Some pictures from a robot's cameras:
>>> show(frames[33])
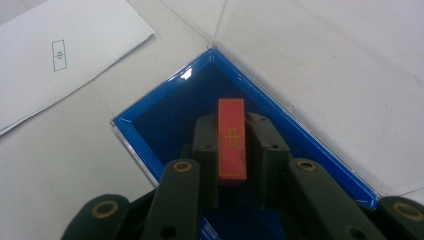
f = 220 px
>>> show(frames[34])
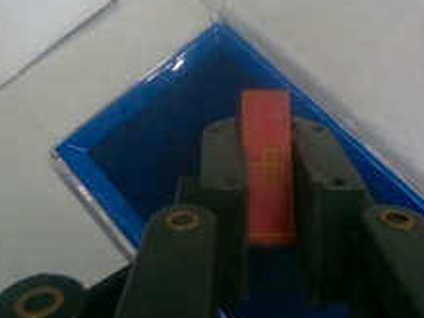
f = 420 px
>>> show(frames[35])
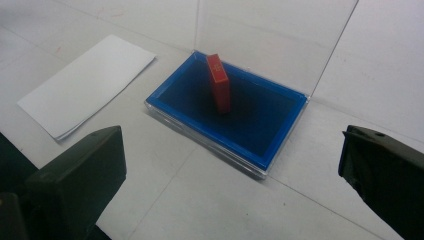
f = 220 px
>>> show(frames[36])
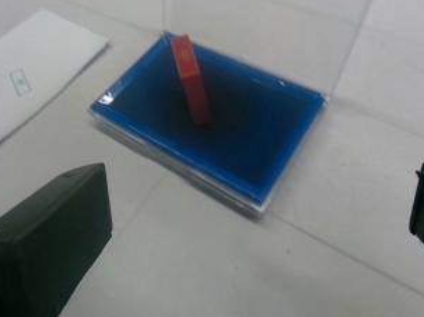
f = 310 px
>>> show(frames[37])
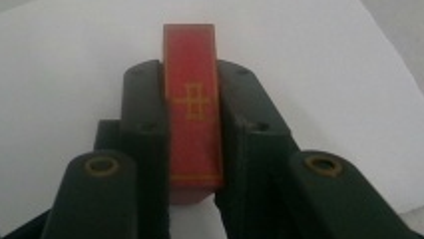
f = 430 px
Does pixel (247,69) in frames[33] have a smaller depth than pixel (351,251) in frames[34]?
nope

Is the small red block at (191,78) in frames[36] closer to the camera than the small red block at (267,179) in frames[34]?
nope

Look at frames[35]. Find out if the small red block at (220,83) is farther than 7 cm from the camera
yep

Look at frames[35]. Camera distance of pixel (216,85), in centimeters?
16.4 cm

